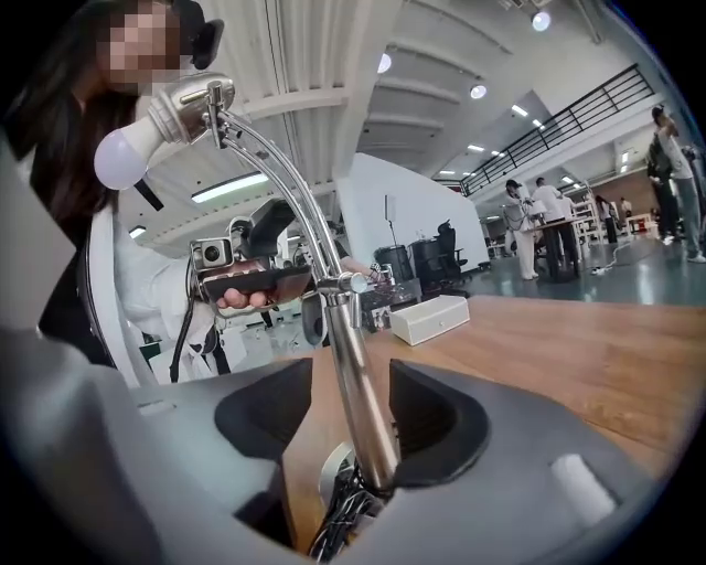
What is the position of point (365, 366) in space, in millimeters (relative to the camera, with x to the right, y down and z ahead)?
(11, 62, 110)

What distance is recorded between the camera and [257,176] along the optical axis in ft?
5.95

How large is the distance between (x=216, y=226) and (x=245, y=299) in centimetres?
443.5

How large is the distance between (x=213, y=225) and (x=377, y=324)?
12.828 feet

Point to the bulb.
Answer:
(122,156)

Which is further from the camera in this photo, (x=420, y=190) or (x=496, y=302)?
(x=420, y=190)

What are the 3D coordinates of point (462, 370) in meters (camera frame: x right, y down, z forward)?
(0.244, 0.197, 0.294)

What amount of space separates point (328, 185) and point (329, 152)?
0.86 m

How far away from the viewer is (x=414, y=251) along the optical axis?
10.657ft

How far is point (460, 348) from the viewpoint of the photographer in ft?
1.23

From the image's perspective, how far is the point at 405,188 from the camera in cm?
340.9

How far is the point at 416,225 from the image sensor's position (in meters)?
3.39

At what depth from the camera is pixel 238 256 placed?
187 mm

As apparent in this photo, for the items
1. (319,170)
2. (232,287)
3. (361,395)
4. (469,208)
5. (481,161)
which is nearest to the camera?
(361,395)

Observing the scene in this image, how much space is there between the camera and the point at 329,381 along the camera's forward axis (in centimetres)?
40.9

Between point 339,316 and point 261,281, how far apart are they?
0.383 feet

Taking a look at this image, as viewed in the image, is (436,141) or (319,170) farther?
(436,141)

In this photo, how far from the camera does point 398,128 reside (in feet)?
14.41
